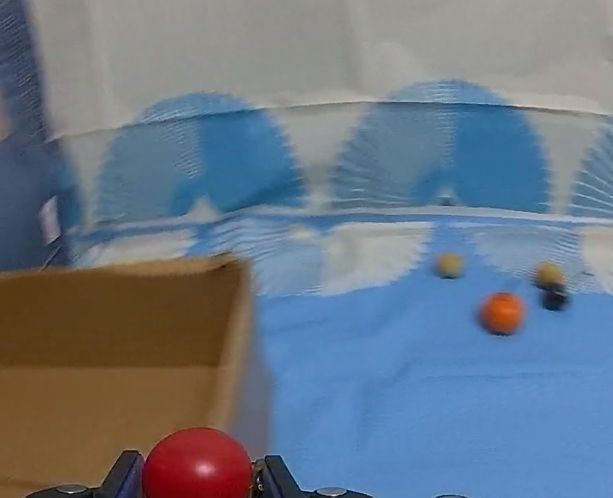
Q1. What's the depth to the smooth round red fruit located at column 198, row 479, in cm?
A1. Maybe 11.5 cm.

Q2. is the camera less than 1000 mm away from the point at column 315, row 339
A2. Yep

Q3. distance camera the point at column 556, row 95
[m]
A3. The depth is 0.584 m.

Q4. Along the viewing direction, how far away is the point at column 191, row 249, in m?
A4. Roughly 0.667 m from the viewpoint.

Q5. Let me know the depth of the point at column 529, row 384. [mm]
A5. Its depth is about 424 mm.

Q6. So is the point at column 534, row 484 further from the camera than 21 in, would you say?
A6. Nope

